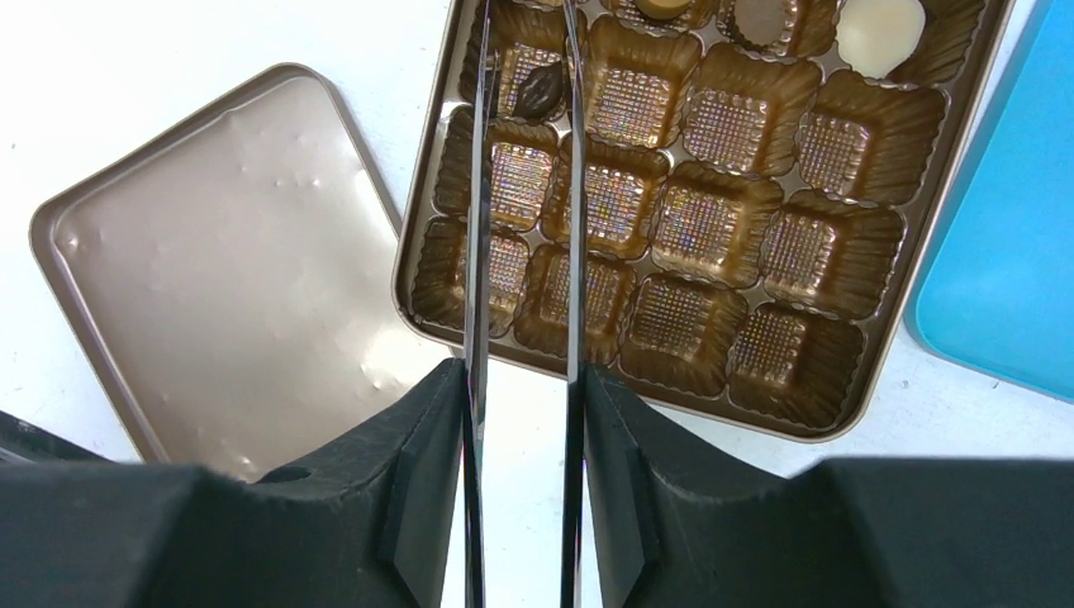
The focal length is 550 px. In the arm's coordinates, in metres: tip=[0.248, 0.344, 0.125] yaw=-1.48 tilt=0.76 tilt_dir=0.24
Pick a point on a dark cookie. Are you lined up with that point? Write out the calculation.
Dark cookie: pixel (542, 88)
Going straight down, the gripper lands at: (557, 316)
Gap right in the image ≈ -0.007 m
Gap up in the image ≈ 0.101 m
Image right, in the arm's axes = (cos(yaw), sin(yaw)) = (cos(-1.48), sin(-1.48)) = (0.091, -0.996)
Image up, in the arm's axes = (-sin(yaw), cos(yaw)) = (0.996, 0.091)
Move = gap right × image right + gap up × image up = -0.007 × (0.091, -0.996) + 0.101 × (0.996, 0.091) = (0.100, 0.016) m
Goal = tip + move = (0.248, 0.344) + (0.100, 0.016) = (0.348, 0.360) m
Length of the move = √(0.100² + 0.016²) = 0.101 m
Lined up (within 0.02 m)? 0.101 ≥ 0.02, so no
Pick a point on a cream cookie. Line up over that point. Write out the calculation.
Cream cookie: pixel (880, 28)
Going straight down, the gripper lands at: (557, 316)
Gap right in the image ≈ 0.125 m
Gap up in the image ≈ 0.115 m
Image right, in the arm's axes = (cos(yaw), sin(yaw)) = (cos(-1.48), sin(-1.48)) = (0.091, -0.996)
Image up, in the arm's axes = (-sin(yaw), cos(yaw)) = (0.996, 0.091)
Move = gap right × image right + gap up × image up = 0.125 × (0.091, -0.996) + 0.115 × (0.996, 0.091) = (0.126, -0.114) m
Goal = tip + move = (0.248, 0.344) + (0.126, -0.114) = (0.374, 0.230) m
Length of the move = √(0.126² + (-0.114)²) = 0.170 m
Lined up before moving (within 0.02 m)? 0.170 ≥ 0.02, so no
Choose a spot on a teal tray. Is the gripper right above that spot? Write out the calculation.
Teal tray: pixel (1015, 252)
Going straight down, the gripper lands at: (557, 316)
Gap right in the image ≈ 0.197 m
Gap up in the image ≈ 0.030 m
Image right, in the arm's axes = (cos(yaw), sin(yaw)) = (cos(-1.48), sin(-1.48)) = (0.091, -0.996)
Image up, in the arm's axes = (-sin(yaw), cos(yaw)) = (0.996, 0.091)
Move = gap right × image right + gap up × image up = 0.197 × (0.091, -0.996) + 0.030 × (0.996, 0.091) = (0.048, -0.193) m
Goal = tip + move = (0.248, 0.344) + (0.048, -0.193) = (0.296, 0.151) m
Length of the move = √(0.048² + (-0.193)²) = 0.199 m
Lined up (within 0.02 m)? 0.199 ≥ 0.02, so no
